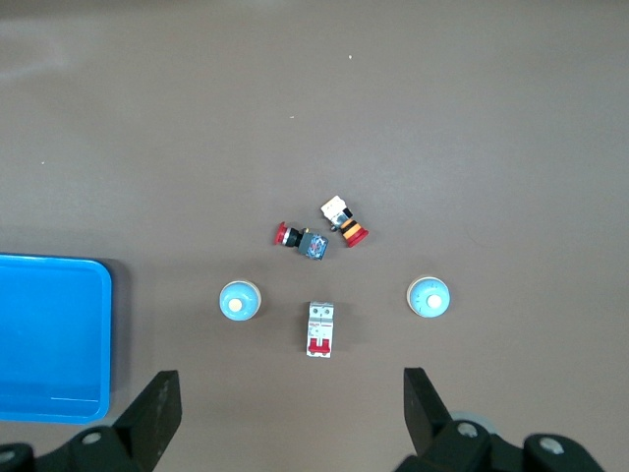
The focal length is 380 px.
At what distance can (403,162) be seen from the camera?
590 mm

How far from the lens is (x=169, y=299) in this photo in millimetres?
612

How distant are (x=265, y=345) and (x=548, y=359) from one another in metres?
0.46

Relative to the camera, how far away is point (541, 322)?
1.971ft

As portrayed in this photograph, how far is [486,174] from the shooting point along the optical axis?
0.59 m

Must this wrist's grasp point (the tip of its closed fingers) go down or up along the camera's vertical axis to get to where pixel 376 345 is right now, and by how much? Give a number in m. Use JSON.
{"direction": "down", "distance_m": 0.114}

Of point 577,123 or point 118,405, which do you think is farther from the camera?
point 118,405

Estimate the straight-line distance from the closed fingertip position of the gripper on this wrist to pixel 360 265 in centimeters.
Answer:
44.6

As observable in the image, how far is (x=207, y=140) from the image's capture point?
0.59 metres

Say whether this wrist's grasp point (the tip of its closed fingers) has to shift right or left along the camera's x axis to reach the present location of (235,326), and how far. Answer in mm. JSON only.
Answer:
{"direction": "left", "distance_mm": 120}

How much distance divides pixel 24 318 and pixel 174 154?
1.199ft

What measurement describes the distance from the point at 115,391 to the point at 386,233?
20.28 inches

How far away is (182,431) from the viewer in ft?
2.05

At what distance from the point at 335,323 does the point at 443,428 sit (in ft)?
1.66

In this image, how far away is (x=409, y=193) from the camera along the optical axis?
1.948ft

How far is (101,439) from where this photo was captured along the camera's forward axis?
103 mm

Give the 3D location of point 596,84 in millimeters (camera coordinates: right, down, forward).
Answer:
(426, -234, 575)

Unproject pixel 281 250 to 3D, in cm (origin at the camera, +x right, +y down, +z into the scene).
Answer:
(-5.6, 2.0, 60.3)

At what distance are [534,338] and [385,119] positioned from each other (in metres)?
0.42

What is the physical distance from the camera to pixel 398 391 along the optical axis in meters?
0.61

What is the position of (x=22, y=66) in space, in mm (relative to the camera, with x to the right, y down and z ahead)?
(-463, -269, 593)

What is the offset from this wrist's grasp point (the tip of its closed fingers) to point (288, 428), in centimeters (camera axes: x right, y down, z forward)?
(-3.6, 25.3, 45.7)

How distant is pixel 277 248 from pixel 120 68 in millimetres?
374

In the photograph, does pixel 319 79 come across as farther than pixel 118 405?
No
